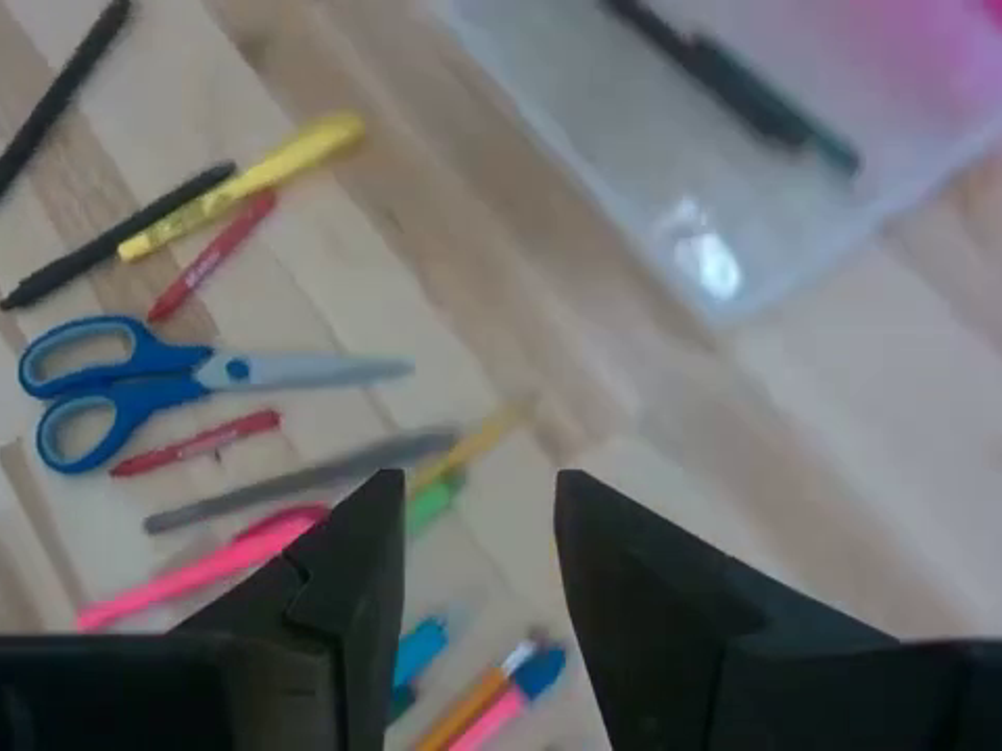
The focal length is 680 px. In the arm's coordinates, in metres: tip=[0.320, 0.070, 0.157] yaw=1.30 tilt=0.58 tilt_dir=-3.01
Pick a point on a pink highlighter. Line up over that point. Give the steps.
Pink highlighter: pixel (264, 530)
Spot straight below the gripper: (548, 495)
Error right in the picture ≈ -0.122 m
Error up in the picture ≈ -0.016 m
Picture right, in the arm's axes = (cos(yaw), sin(yaw)) = (cos(1.30), sin(1.30)) = (0.267, 0.964)
Picture up, in the arm's axes = (-sin(yaw), cos(yaw)) = (-0.964, 0.267)
Move = error right × picture right + error up × picture up = -0.122 × (0.267, 0.964) + (-0.016) × (-0.964, 0.267) = (-0.017, -0.122) m
New position = tip + move = (0.320, 0.070) + (-0.017, -0.122) = (0.303, -0.052) m
Length of the move = √((-0.017)² + (-0.122)²) = 0.123 m
Lined up to begin with (within 0.02 m)? 0.123 ≥ 0.02, so no
